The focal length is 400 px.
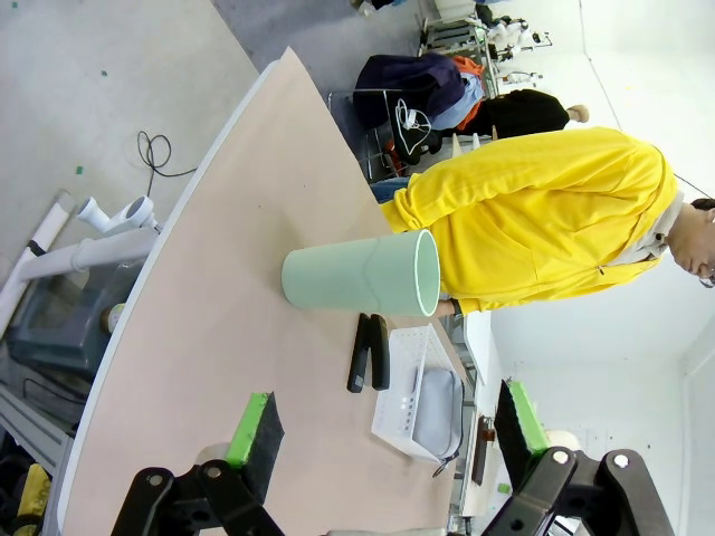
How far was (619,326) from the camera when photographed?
286.7cm

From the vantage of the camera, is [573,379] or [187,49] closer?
[187,49]

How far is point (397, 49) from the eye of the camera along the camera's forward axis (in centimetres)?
343.3

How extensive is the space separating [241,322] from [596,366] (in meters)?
3.931

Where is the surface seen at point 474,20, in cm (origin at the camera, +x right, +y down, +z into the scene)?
(141.4, -347.8, 432.1)

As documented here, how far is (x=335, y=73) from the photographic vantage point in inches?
92.23

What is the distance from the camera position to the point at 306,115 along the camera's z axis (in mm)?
501

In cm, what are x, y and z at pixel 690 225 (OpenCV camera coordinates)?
(77.9, -15.1, 73.6)

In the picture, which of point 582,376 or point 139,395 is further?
point 582,376

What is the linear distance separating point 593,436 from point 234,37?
4046 mm

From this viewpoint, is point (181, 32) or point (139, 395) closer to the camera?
point (139, 395)

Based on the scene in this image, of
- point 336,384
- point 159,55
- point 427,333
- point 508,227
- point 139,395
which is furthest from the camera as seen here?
point 159,55

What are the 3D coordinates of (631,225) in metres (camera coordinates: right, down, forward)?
(0.595, -0.141, 0.760)

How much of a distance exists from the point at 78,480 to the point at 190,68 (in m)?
1.545

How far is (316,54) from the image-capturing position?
2.139m

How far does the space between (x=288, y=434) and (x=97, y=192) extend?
1018 mm

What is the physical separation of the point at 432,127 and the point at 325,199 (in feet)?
6.851

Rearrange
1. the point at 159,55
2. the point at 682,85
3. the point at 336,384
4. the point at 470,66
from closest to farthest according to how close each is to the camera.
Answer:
the point at 336,384 → the point at 159,55 → the point at 470,66 → the point at 682,85

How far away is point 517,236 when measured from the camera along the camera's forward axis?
0.836 meters

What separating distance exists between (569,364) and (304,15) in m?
3.674

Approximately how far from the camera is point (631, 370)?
323.2cm

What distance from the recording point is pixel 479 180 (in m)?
0.778

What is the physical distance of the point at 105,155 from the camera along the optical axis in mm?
1018
